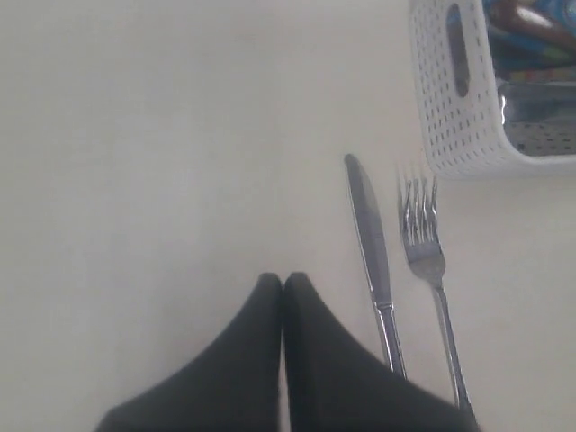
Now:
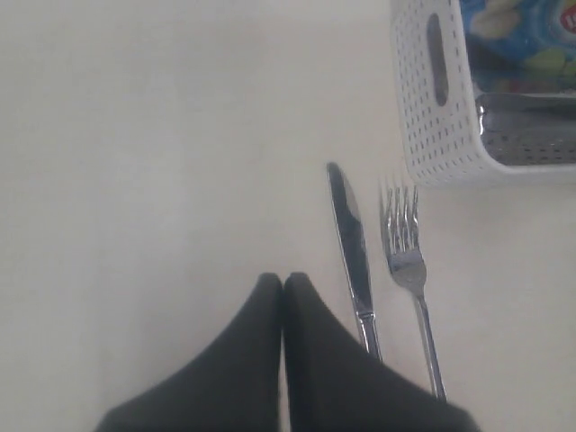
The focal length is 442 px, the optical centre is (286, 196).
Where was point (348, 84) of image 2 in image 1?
[366, 75]
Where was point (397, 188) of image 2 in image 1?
[416, 180]
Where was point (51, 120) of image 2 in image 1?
[74, 113]
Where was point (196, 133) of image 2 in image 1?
[216, 126]
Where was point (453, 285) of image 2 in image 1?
[472, 277]
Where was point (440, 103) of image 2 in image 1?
[461, 94]
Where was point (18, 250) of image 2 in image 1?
[44, 241]
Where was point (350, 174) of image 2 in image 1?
[368, 166]
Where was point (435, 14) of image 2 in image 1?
[455, 5]
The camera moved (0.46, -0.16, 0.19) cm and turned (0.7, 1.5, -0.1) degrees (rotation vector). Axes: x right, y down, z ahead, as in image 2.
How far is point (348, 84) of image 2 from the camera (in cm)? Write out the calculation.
Same point in image 1: (366, 75)
Lens distortion: small
With the camera's turn undone = (366, 75) rotated by (-0.7, -1.5, 0.1) degrees = (354, 81)
Shift in x = 354 - 348 = 6 px, too small to triangulate
Depth by eye ~ 30.8 cm
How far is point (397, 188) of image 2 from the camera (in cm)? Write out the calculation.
Same point in image 1: (416, 180)
Lens distortion: small
With the camera's turn undone = (416, 180) rotated by (-0.7, -1.5, 0.1) degrees = (403, 186)
Shift in x = 403 - 397 = 6 px, too small to triangulate
Depth by eye ~ 30.0 cm
